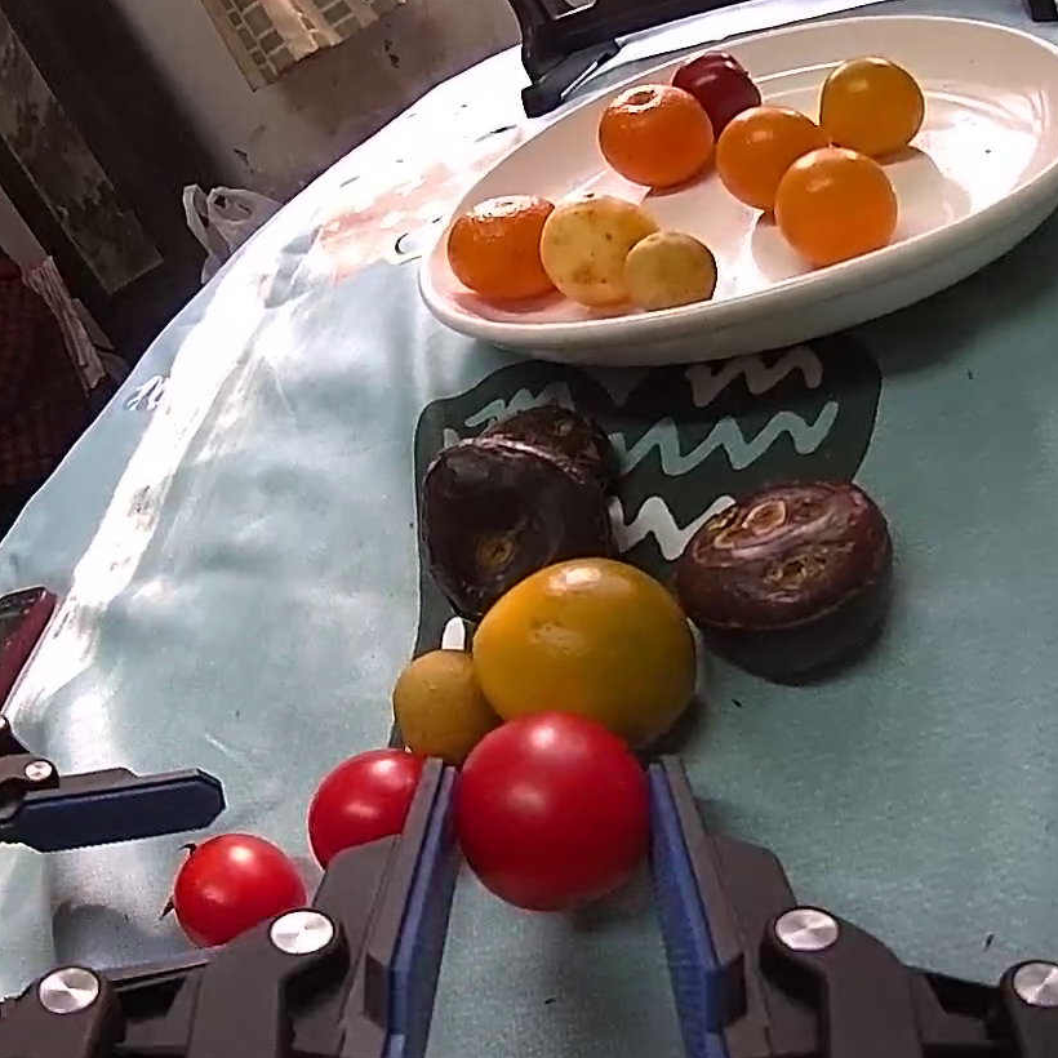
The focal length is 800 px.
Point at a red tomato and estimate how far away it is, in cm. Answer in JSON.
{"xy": [555, 808], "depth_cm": 10.7}
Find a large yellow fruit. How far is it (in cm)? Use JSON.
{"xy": [591, 639], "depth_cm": 13.6}
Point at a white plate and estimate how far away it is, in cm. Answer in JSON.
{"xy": [1014, 115], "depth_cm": 21.7}
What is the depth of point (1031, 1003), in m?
0.061
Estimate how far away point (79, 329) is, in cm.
168.6
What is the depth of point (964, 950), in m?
0.101
